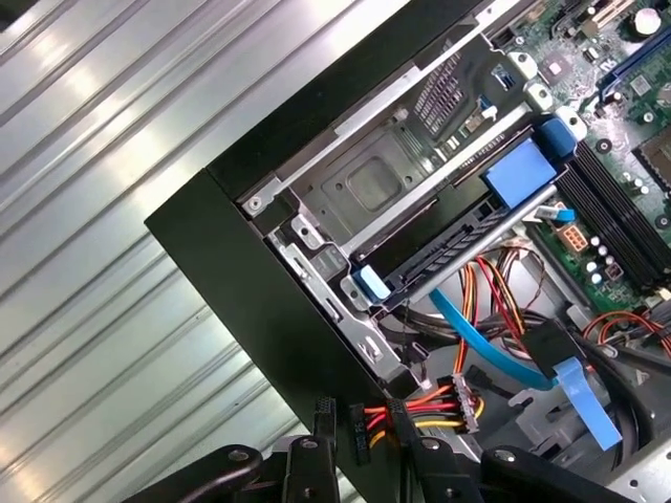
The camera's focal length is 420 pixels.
Is it pixel (529, 274) or pixel (601, 433) that's closer to the camera? Answer in JSON.
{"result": "pixel (601, 433)"}
How much distance separates the camera from pixel (81, 39)? (in inches) Answer in JSON.
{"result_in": 14}
Of pixel (337, 321) and pixel (525, 256), which one is farther from the camera? Answer in JSON.
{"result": "pixel (525, 256)"}
What depth does the camera see pixel (219, 390) at? (in inches) Answer in JSON.
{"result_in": 14}
Give the depth of pixel (299, 72) relative to the camera. (in inches) Answer in JSON.
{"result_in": 14}
If you measured straight from pixel (337, 321) to pixel (525, 256) with a ruler, what would you get? (in inches) Answer in JSON.
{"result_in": 9}
